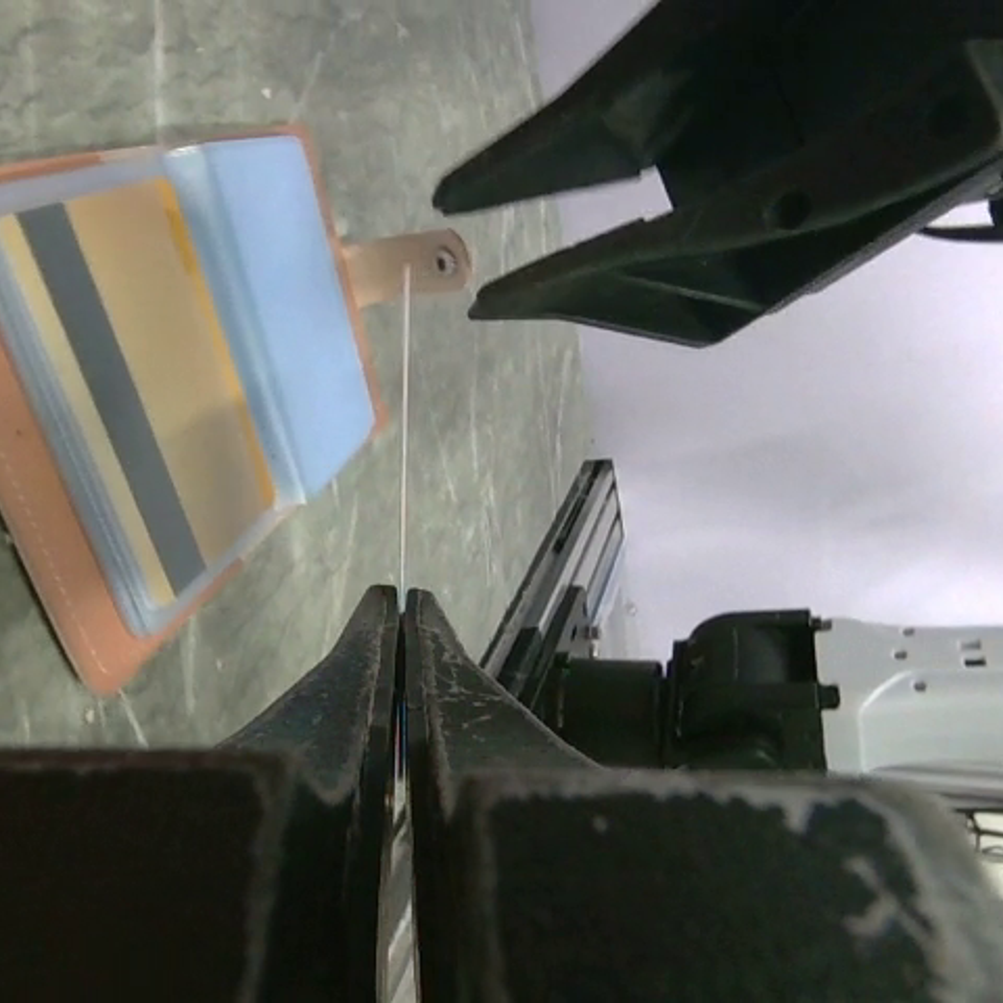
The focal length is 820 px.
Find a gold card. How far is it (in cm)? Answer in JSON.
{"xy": [132, 356], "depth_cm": 17.7}
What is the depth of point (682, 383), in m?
0.67
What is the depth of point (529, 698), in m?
0.44
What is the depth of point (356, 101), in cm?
30.7
